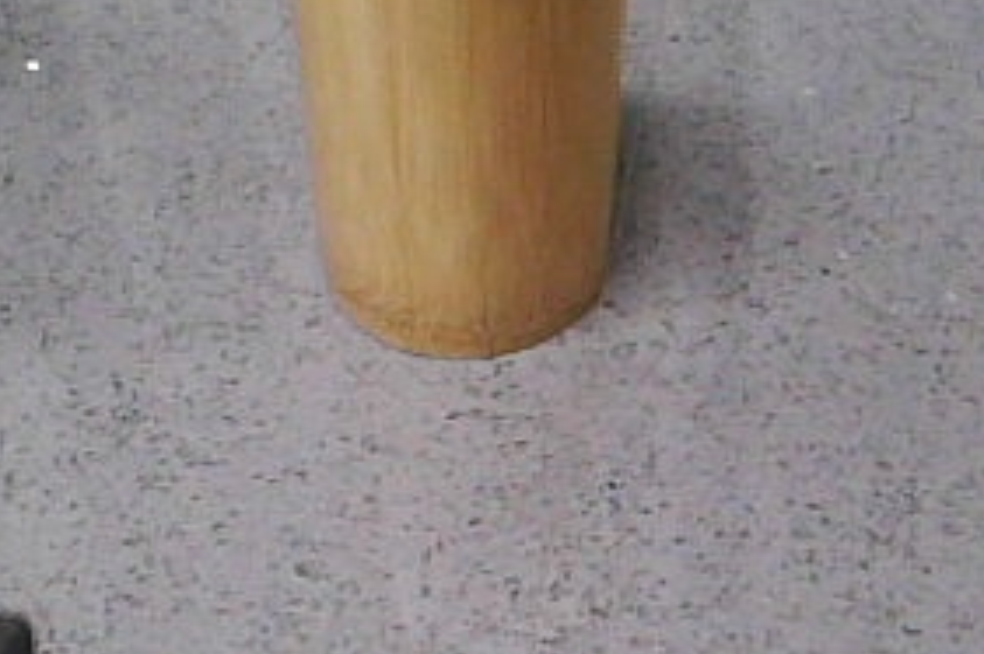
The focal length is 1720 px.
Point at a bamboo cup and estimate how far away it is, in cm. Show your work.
Pixel: (460, 50)
Opposite edges: (302, 57), (618, 57)
Size in pixels = 618 - 302 = 316 px
Physical size: about 7.3 cm
Depth = focal length * physical size / size in pixels = 1720 * 7.3 / 316 = 39.7 cm
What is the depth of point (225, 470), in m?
0.421
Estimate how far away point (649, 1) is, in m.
0.566
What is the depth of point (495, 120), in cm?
39.0
